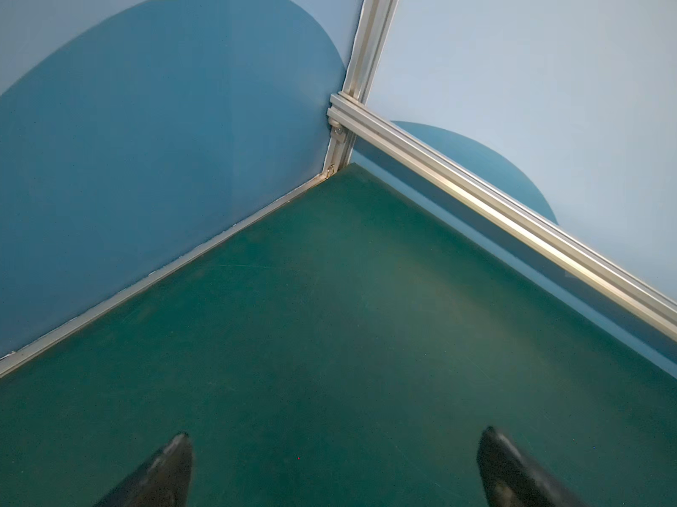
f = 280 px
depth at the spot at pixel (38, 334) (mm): 231
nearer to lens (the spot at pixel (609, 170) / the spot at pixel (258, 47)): spot at pixel (258, 47)
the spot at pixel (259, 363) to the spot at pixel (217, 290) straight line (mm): 82
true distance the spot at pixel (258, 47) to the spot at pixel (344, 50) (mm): 154
